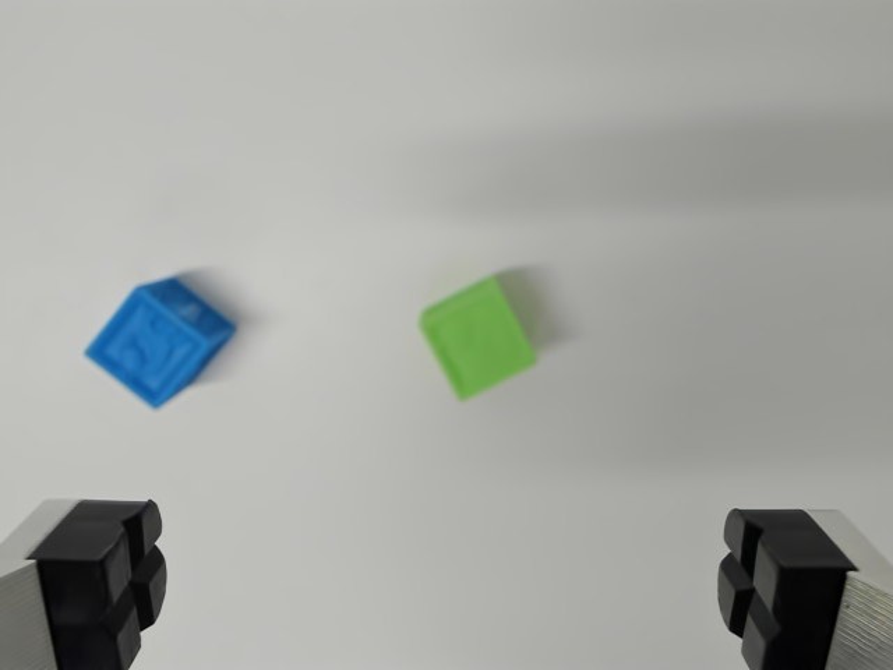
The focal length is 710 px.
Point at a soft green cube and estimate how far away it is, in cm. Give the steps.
Location: (472, 331)
Edges: (438, 358), (515, 318)
Apparent size = √((515 - 438)² + (358 - 318)²) = 87 px
True size ≈ 5.2 cm
Distance = focal length · true size / apparent size = 710 · 5.2 / 87 = 42.4 cm
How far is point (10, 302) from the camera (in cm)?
47.0
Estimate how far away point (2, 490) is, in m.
0.491
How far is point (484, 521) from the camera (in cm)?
49.3
